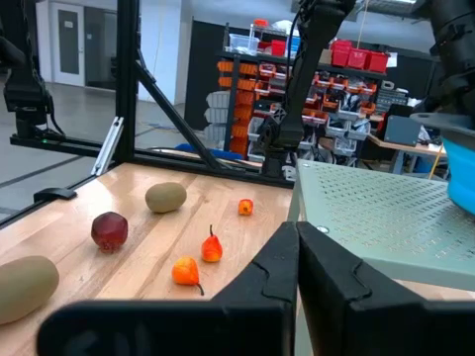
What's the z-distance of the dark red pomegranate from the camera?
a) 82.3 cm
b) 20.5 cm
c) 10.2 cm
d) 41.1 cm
d
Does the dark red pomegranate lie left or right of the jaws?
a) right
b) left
b
